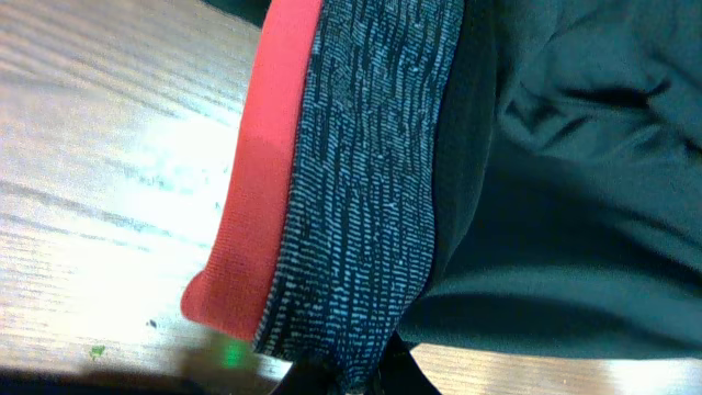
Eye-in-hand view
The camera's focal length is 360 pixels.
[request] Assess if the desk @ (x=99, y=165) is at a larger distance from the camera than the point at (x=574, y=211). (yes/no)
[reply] No.
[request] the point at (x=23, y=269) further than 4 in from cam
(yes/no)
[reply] Yes.
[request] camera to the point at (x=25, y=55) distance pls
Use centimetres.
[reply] 17.7 cm.
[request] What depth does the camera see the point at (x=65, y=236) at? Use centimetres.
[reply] 21.2 cm.
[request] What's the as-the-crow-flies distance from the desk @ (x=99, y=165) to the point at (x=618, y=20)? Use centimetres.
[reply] 32.6 cm.
